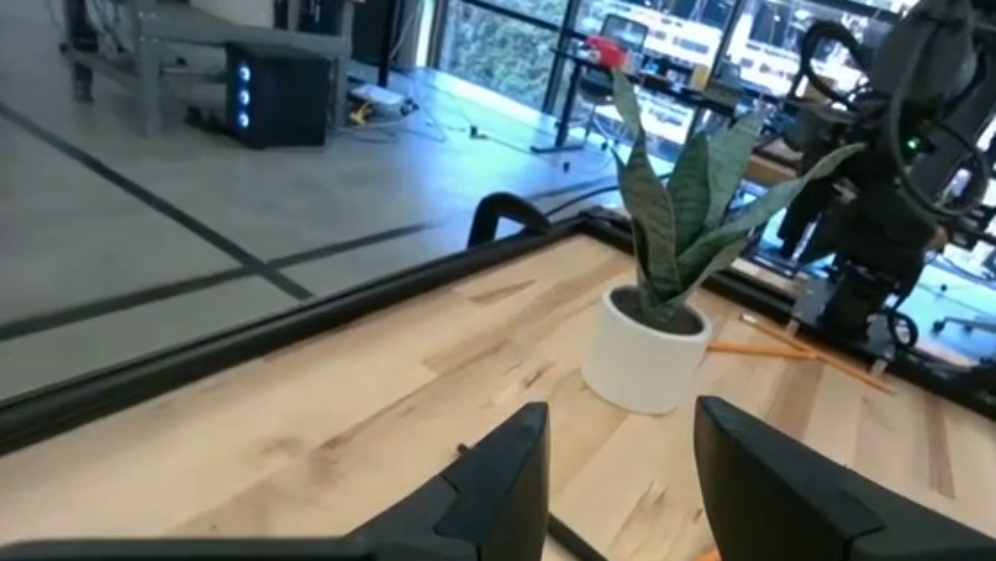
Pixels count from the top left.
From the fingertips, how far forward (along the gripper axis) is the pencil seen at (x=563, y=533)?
18.1 centimeters
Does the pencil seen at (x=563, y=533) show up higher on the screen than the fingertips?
no
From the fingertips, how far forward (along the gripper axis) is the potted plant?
34.2 centimeters
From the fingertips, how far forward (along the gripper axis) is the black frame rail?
17.9 centimeters
